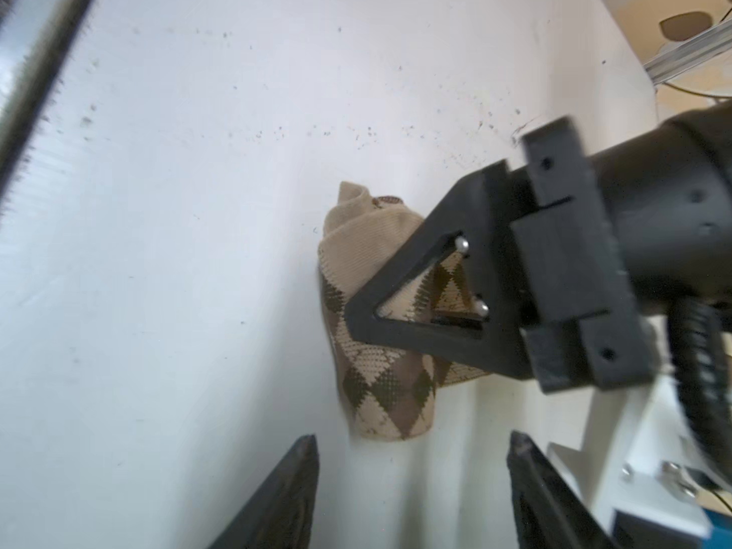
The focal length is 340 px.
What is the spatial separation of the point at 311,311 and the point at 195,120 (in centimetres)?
9.2

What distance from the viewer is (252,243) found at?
16.0 cm

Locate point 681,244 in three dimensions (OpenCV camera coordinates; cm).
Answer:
(8.6, -0.8, 8.1)

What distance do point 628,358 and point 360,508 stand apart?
147 mm

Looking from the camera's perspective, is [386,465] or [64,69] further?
[386,465]

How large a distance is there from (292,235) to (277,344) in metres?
0.048

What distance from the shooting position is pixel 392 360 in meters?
0.143

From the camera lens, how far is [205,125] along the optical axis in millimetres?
155

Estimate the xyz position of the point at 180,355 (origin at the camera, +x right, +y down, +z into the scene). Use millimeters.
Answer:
(-69, 29, 142)

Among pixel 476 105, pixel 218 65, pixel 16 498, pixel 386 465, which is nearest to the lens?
pixel 16 498

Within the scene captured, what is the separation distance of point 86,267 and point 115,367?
0.034 metres

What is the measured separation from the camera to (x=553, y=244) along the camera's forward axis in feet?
0.262

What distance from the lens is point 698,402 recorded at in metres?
0.078

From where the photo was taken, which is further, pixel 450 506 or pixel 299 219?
pixel 450 506

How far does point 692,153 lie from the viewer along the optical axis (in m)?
0.080

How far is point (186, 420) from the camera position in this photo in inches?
5.55

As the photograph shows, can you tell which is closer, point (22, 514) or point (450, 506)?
point (22, 514)

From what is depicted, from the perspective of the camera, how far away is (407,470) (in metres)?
0.187

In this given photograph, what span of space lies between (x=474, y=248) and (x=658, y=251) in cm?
5.1

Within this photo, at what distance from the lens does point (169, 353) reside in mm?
140

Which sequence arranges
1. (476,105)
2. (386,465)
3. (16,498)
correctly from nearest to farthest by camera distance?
1. (16,498)
2. (386,465)
3. (476,105)

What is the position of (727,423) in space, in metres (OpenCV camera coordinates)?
(0.094, 0.037, 0.077)

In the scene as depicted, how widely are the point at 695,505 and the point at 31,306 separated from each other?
0.220 metres
